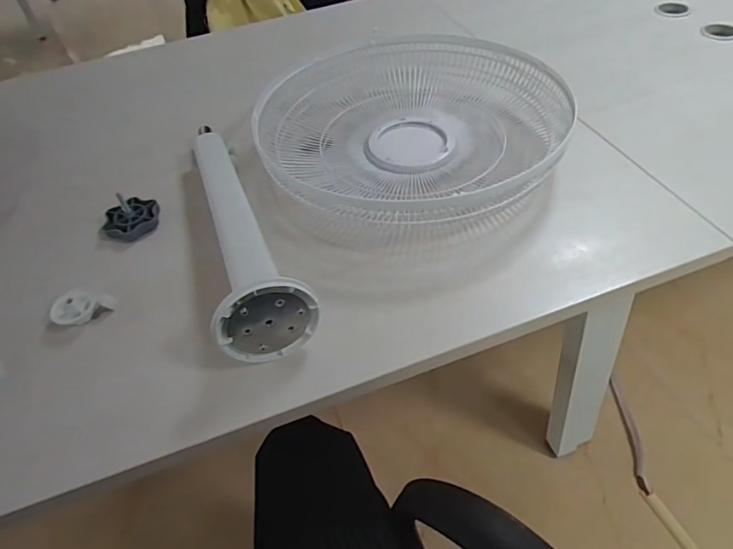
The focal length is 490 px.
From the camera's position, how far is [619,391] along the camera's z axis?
1.260m

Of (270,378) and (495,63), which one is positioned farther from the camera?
(495,63)

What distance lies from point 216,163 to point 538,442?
99.5cm

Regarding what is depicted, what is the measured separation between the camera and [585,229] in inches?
25.11

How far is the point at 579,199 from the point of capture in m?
0.667

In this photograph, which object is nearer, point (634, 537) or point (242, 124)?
point (242, 124)

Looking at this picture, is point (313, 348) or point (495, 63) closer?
point (313, 348)

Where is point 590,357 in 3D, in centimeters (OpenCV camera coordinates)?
(42.9, 16.0, 93.6)

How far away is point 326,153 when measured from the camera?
757mm

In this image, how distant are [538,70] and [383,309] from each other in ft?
1.645

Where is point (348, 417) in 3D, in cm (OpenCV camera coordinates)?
(-4.8, 38.3, 132.2)

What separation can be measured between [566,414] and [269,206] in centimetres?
76.2

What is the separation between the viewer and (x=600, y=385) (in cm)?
99.7

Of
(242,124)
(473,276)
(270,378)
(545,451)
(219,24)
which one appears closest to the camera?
(270,378)

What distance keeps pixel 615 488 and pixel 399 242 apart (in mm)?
900

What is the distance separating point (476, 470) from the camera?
4.075 feet

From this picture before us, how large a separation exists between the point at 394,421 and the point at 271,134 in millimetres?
858

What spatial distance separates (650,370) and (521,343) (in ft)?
1.185

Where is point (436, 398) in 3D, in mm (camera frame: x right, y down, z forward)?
(188, 334, 1323)

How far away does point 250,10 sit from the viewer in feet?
4.673

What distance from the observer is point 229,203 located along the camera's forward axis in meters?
0.633

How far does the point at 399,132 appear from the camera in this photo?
776 mm

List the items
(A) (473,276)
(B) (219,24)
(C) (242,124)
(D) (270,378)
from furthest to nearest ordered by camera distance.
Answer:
(B) (219,24) → (C) (242,124) → (A) (473,276) → (D) (270,378)
